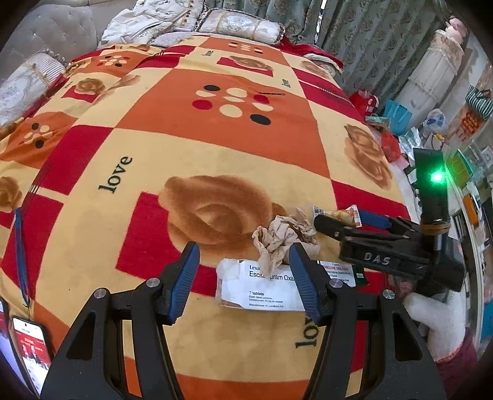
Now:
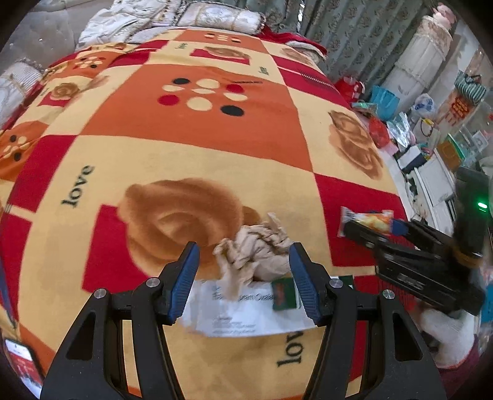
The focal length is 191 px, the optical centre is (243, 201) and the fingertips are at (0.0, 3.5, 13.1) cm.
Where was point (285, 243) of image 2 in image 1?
[309, 233]
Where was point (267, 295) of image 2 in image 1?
[293, 277]
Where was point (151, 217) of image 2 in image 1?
[190, 206]
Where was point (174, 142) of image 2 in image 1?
[209, 142]
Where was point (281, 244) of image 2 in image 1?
[307, 233]
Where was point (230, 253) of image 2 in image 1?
[264, 238]
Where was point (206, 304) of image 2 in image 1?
[243, 280]
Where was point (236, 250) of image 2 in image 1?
[270, 235]
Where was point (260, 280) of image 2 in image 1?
[287, 264]
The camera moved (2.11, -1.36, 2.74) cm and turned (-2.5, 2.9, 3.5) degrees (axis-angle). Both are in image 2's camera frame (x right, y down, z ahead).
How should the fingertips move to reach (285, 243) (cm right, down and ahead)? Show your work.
In image 1: (309, 233)
Lens distortion: small
With the camera's turn undone = (309, 233) rotated by (2.5, -2.9, -3.5) degrees = (300, 220)
Parallax in y = 220 - 243 = -23 px
Pixels from centre = 220 - 201 = 19 px
Depth = (focal length * move down - pixels from centre * move ahead) / parallax = (191 * (-1.36) - 19 * 2.74) / (-23) = (-259.76 - 52.06) / (-23) = -311.82 / (-23) = 13.6 cm
Right of the camera: about 3.1 cm
Down from the camera: about 3.1 cm
From the fingertips = (right, down, depth) - fingertips = (3.1, 3.1, 13.6) - (0.0, 3.5, 13.1) = (3.1, -0.4, 0.5) cm
Between the fingers? maybe
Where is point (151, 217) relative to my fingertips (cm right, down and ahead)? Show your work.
In image 1: (190, 206)
Lens distortion: too large to triangulate
Estimated depth: about 15.9 cm
Right of the camera: about -8.4 cm
Down from the camera: about 1.4 cm
From the fingertips = (right, down, depth) - fingertips = (-8.4, 1.4, 15.9) - (0.0, 3.5, 13.1) = (-8.4, -2.1, 2.8) cm
Between the fingers? no
